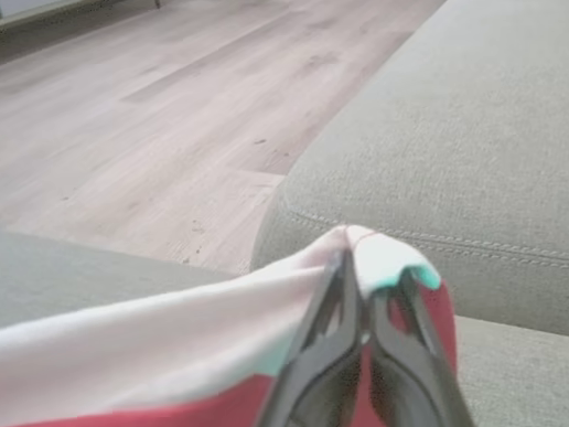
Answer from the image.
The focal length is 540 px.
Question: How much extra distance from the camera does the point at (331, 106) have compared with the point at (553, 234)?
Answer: ~116.4 centimeters.

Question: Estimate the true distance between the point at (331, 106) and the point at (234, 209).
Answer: ~54.7 centimeters.

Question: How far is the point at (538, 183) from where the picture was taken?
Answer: ~38.8 centimeters.

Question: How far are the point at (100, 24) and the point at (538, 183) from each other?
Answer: ~267.9 centimeters.

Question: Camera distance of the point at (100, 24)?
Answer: ~270.0 centimeters.

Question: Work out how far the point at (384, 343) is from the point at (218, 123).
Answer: ~146.9 centimeters.

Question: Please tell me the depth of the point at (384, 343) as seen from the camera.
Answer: ~7.6 centimeters.

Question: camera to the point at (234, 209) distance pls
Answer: ~111.8 centimeters.

